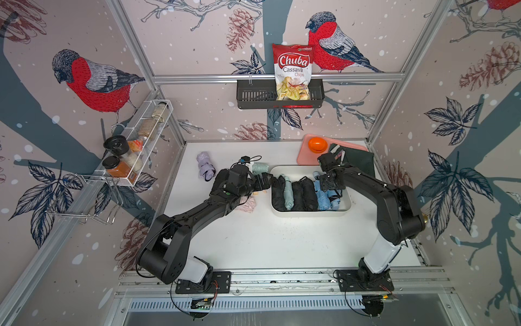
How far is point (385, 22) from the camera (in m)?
0.797
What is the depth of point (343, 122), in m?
1.208
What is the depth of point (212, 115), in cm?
114.9
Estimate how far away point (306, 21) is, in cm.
80.5
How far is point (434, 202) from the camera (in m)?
0.811
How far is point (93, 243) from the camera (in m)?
0.658
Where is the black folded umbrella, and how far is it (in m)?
(300, 197), 0.924 m
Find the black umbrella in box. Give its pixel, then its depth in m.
(277, 194), 0.926 m
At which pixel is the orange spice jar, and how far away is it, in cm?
(115, 168), 60.5 cm
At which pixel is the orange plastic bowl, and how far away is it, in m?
(316, 145), 1.150 m
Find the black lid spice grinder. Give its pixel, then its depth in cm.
(118, 145), 62.8 cm
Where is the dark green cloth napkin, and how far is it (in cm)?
(364, 160), 110.5 cm
